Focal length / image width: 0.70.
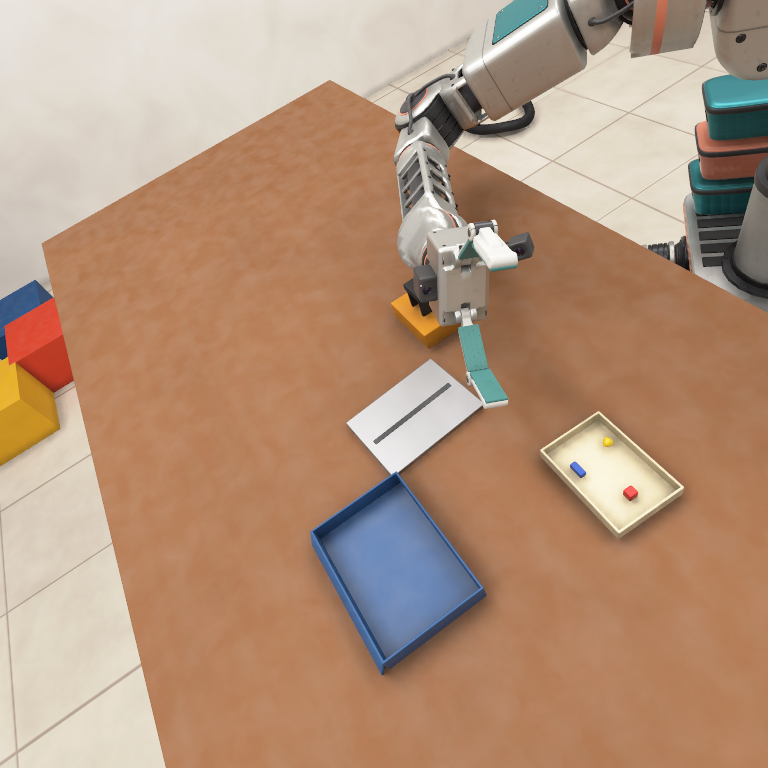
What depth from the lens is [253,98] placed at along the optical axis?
302.4 cm

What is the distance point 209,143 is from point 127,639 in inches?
100.48

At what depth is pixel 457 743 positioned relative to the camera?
52.3 cm

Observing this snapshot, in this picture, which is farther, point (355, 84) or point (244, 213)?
point (355, 84)

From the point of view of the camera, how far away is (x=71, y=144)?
8.936 ft

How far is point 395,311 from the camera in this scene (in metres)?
0.875

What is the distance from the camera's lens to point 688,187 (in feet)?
6.926

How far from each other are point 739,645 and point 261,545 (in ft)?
1.745

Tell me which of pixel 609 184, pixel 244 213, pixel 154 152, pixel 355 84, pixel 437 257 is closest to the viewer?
pixel 437 257

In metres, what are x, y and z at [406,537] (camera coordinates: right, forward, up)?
(0.027, 0.659, -0.185)

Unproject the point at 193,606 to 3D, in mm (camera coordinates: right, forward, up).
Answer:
(-239, 684, -279)

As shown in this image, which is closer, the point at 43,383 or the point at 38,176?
the point at 43,383

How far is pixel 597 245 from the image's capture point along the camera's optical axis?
86.8cm

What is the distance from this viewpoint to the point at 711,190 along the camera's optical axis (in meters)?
1.168

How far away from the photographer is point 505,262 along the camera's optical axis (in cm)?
47.5

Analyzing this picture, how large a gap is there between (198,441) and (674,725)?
0.692 metres

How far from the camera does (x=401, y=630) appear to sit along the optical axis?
596 mm

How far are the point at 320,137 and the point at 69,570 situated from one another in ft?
5.239

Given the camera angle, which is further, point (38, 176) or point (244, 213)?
point (38, 176)

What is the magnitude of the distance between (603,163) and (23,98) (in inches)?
104.10

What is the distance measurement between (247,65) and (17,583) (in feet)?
8.710

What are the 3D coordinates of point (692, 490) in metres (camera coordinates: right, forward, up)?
(0.342, 0.604, -0.118)

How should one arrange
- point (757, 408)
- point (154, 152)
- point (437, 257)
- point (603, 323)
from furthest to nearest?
point (154, 152)
point (603, 323)
point (757, 408)
point (437, 257)
